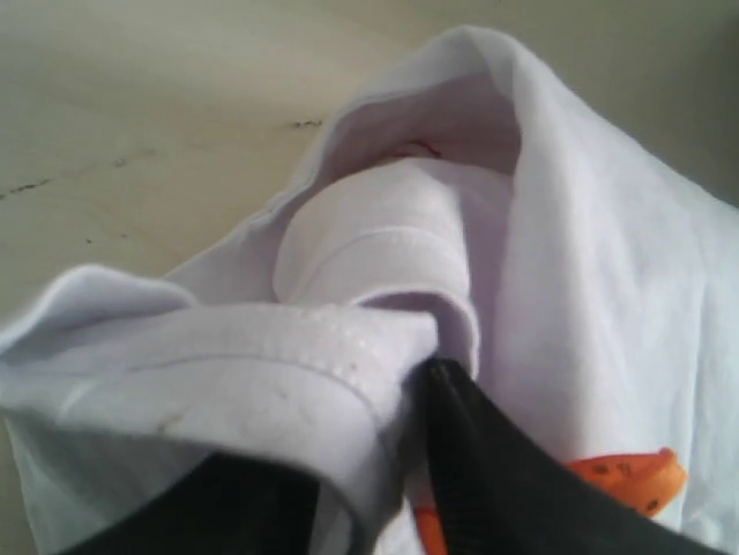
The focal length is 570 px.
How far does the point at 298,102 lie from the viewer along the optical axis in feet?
0.93

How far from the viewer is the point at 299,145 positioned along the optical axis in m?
0.28

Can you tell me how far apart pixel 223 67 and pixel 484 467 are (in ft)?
0.80

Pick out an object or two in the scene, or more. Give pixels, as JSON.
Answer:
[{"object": "orange tag", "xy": [624, 474]}]

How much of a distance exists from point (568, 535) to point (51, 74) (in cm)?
26.4

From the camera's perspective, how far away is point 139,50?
0.862 ft

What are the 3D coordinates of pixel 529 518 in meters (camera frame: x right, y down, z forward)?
(0.018, 0.030, 0.064)

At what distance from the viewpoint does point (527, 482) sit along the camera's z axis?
0.07 m

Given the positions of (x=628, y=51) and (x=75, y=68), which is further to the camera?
(x=628, y=51)

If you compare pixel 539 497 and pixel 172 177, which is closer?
pixel 539 497

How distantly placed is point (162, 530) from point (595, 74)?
14.53 inches

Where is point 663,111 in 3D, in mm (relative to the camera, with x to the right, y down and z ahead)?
(189, -89, 366)

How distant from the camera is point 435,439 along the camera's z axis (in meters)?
0.11

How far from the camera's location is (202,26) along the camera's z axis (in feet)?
0.92

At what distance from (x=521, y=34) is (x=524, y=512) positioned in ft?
1.12

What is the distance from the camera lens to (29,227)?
0.22 m

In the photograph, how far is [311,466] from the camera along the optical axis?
8.5 centimetres

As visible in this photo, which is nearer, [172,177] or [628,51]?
[172,177]
